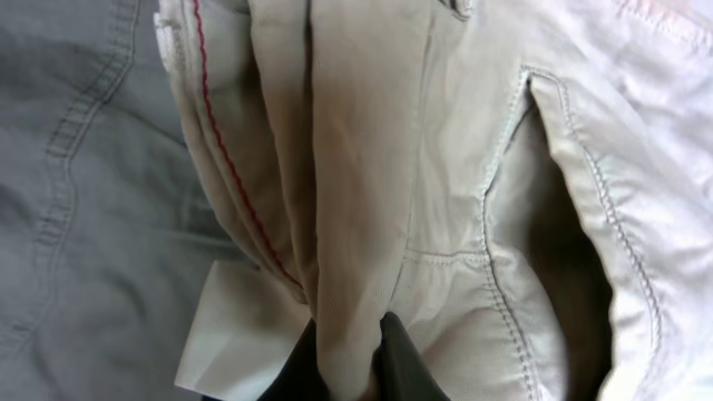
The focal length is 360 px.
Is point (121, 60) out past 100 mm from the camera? yep
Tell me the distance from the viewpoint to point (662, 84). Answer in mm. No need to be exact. 202
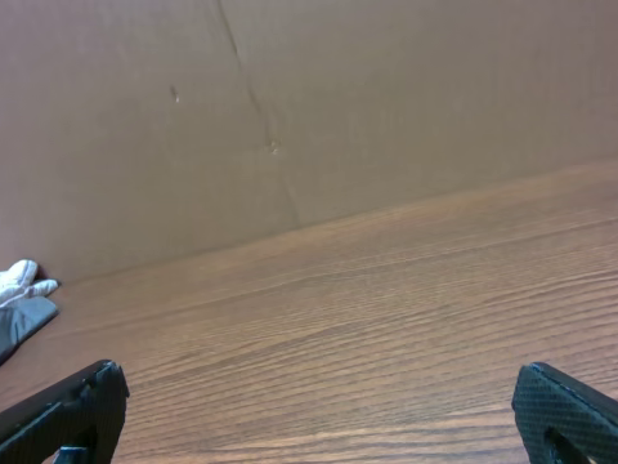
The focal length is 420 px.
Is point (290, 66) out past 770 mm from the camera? nope
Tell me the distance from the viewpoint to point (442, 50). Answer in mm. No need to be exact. 523
